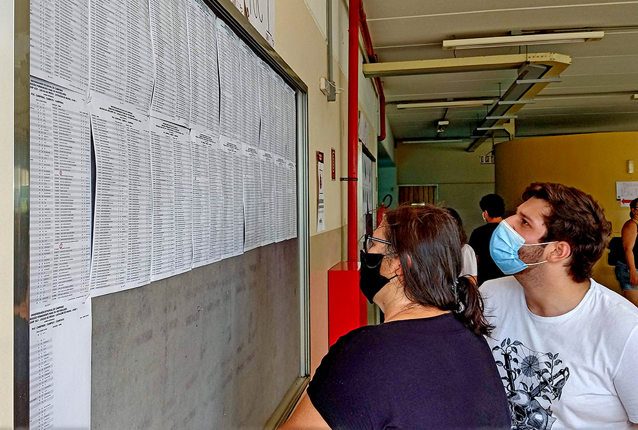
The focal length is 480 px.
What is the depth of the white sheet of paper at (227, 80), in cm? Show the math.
Edge pixels: (225, 24), (231, 139)
Actual size ≈ 29.3 cm
Size in pixels = √((231 - 225)² + (139 - 24)²) = 115 px
Depth = focal length · actual size / size in pixels = 480 · 29.3 / 115 = 122.3 cm
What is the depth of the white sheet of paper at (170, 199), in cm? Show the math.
Edge pixels: (169, 121), (171, 275)
Actual size ≈ 29.2 cm
Size in pixels = √((171 - 169)² + (275 - 121)²) = 154 px
Depth = focal length · actual size / size in pixels = 480 · 29.2 / 154 = 91.0 cm
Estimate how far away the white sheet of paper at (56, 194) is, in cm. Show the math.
Edge pixels: (60, 86), (60, 303)
Actual size ≈ 27.9 cm
Size in pixels = 303 - 86 = 217 px
Depth = focal length · actual size / size in pixels = 480 · 27.9 / 217 = 61.7 cm
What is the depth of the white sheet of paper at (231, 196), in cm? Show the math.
Edge pixels: (231, 138), (233, 256)
Actual size ≈ 30.2 cm
Size in pixels = √((233 - 231)² + (256 - 138)²) = 118 px
Depth = focal length · actual size / size in pixels = 480 · 30.2 / 118 = 122.8 cm
